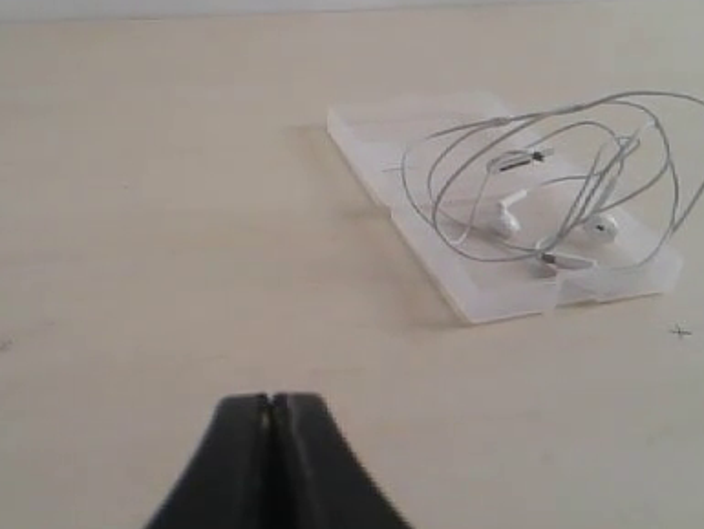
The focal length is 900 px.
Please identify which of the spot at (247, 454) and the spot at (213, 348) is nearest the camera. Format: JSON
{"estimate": "spot at (247, 454)"}
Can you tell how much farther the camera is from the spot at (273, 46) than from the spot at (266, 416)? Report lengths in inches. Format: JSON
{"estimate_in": 20.5}
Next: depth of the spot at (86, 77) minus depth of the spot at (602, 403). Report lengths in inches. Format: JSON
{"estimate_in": 6.9}
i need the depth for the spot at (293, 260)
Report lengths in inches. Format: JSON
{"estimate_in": 17.2}
